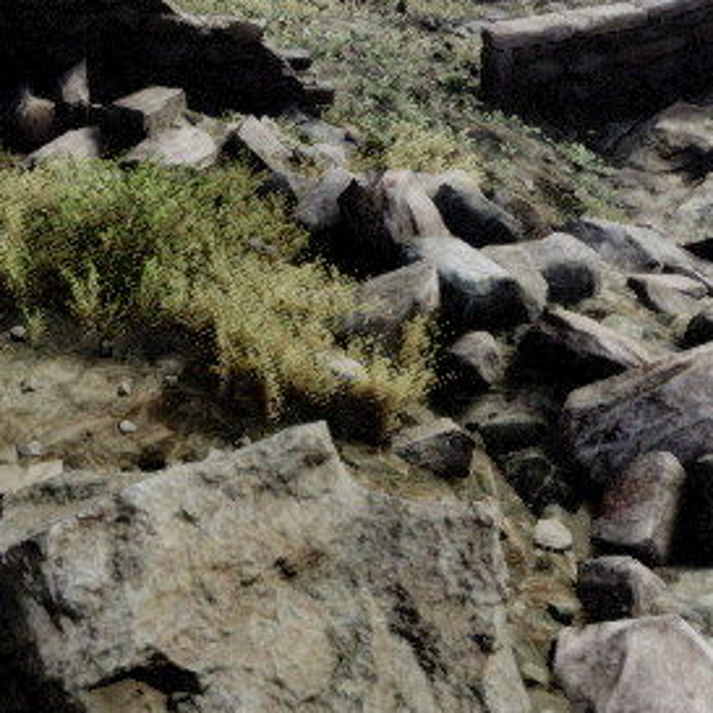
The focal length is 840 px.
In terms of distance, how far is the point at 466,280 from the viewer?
11.8ft

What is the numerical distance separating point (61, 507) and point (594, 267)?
2.82 metres

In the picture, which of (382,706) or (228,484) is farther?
(228,484)

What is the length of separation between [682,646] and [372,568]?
36.8 inches

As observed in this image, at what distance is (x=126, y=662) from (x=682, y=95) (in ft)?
23.4

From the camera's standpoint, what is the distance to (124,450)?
283cm

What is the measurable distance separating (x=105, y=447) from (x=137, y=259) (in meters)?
1.00

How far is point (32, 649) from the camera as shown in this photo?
183 centimetres

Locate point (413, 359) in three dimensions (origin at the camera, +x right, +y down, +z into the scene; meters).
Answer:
(0.23, -0.02, 3.47)

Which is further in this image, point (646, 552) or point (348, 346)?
point (348, 346)

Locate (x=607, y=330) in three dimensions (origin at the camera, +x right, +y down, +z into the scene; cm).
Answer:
(102, -14, 353)

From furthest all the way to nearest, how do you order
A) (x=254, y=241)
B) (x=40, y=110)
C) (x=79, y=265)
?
(x=40, y=110) > (x=254, y=241) > (x=79, y=265)

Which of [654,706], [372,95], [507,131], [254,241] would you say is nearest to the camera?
[654,706]

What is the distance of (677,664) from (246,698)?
4.06 ft

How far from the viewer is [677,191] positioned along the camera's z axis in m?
6.26

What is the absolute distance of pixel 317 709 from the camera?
1990mm

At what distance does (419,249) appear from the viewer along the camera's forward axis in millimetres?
3757

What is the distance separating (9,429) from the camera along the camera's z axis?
2804 millimetres

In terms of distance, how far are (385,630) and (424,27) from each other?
7908mm

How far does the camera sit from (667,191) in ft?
20.6

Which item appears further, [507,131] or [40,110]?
[507,131]

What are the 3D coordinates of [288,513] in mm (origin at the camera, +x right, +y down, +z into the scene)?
(-174, 363, 2195)

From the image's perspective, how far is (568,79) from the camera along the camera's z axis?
692 centimetres
